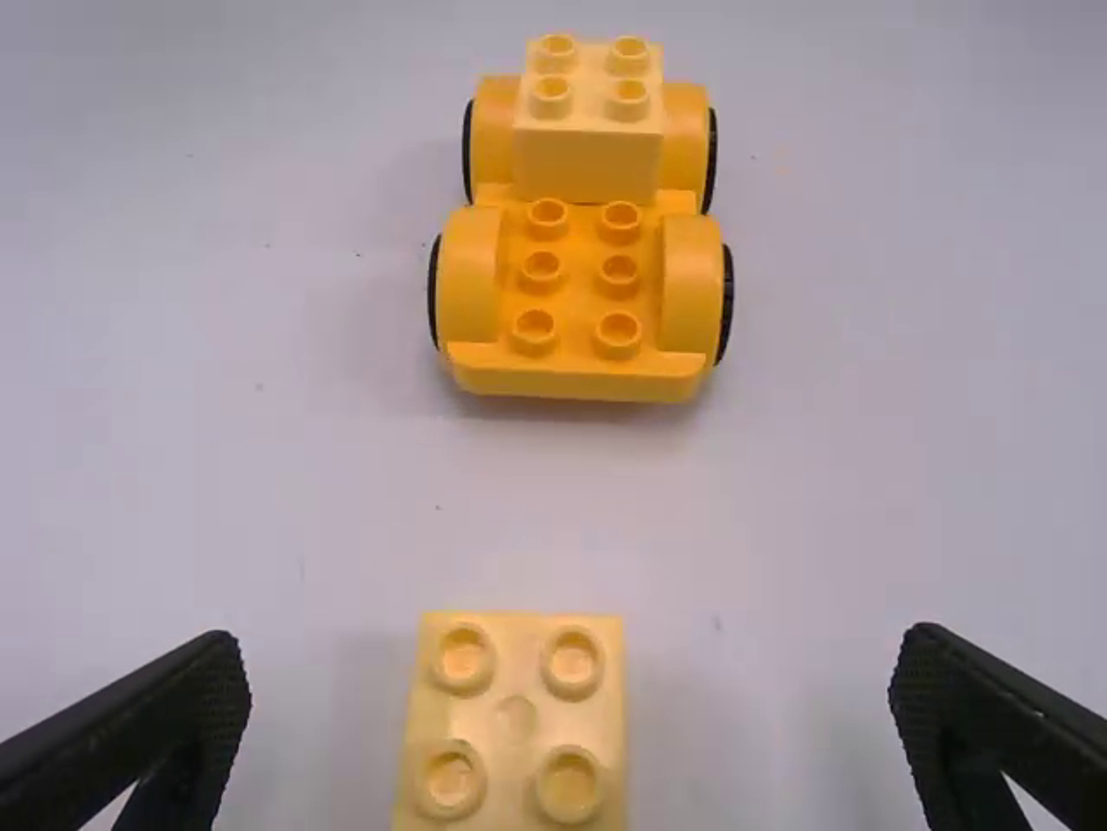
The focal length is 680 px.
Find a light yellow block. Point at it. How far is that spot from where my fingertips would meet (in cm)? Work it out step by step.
Where the fingertips would meet: at (571, 667), depth ~ 9.5 cm
Light yellow block: at (590, 104), depth ~ 14.4 cm
Ahead = object depth - fingertip depth = 14.4 - 9.5 = 4.9 cm
Right of the fingertips ~ 0.4 cm
Down from the fingertips ~ -10.2 cm
Distance = sqrt(ahead**2 + right**2 + down**2) = sqrt(4.9**2 + 0.4**2 + (-10.2)**2) = 11.3 cm
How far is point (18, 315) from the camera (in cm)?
16.2
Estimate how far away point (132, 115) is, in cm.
20.5
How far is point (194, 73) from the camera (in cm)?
21.6
